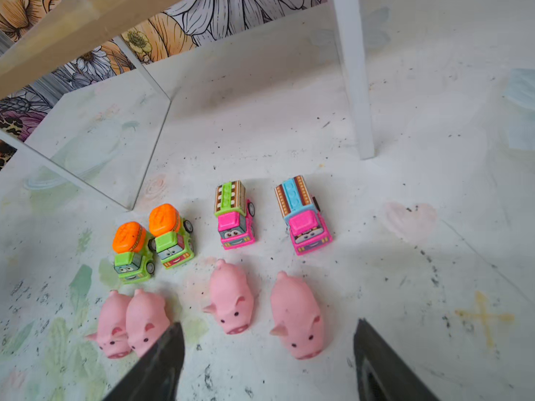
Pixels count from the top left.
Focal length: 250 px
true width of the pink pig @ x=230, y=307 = 0.033 m
